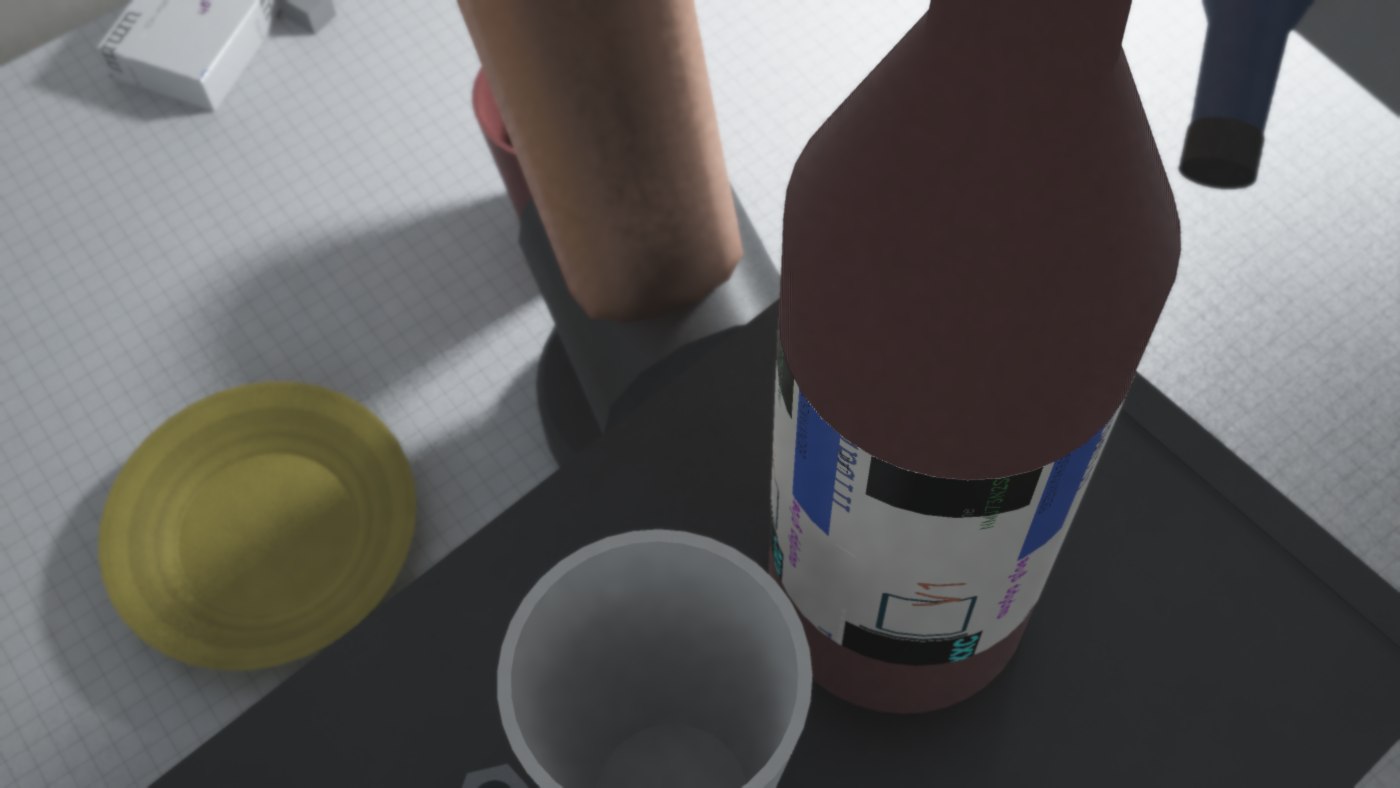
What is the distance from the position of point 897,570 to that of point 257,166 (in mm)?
668

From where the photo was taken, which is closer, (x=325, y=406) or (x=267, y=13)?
(x=325, y=406)

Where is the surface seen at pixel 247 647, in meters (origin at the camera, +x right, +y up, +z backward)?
(-0.218, -0.122, -0.779)

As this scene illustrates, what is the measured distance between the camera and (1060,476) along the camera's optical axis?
1.096 ft

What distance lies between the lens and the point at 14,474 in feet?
2.768

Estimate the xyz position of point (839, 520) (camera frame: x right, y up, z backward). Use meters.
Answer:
(0.031, -0.028, -0.361)

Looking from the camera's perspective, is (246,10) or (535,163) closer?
(535,163)

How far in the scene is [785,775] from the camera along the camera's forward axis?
0.446 m

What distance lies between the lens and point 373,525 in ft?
2.672

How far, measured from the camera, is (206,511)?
82.7cm

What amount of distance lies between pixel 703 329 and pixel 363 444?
232 mm

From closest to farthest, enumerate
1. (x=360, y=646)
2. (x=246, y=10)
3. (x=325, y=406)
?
(x=360, y=646) → (x=325, y=406) → (x=246, y=10)

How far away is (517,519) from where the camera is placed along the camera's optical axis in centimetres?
48.6

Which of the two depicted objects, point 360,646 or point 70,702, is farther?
point 70,702

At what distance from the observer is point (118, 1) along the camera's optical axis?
140.9 centimetres

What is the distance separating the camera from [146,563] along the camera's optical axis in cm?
80.5

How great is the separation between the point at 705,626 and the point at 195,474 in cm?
51.0

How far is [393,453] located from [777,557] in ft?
1.429

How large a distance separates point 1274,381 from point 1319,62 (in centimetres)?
22.6

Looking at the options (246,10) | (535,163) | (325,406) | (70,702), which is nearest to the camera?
(535,163)

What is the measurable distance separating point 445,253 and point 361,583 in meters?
0.206

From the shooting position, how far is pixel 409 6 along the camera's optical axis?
0.995 meters

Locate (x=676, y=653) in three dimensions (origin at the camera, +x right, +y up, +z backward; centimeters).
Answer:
(-0.6, -6.6, -41.2)
